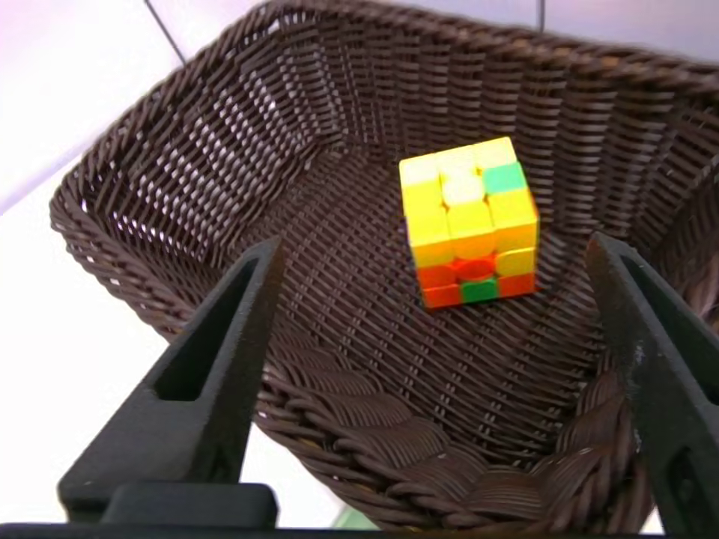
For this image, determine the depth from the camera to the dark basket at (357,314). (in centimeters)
It's about 27.6 centimeters away.
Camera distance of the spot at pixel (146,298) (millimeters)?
That's 202 millimeters.
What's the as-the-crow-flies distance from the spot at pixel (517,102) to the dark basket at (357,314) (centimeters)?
roughly 13.9 centimeters
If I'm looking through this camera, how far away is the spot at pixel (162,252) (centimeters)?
It's 28.3 centimeters away.
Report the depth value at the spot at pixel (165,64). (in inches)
Maybe 20.1 inches.
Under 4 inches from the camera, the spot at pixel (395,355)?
No.
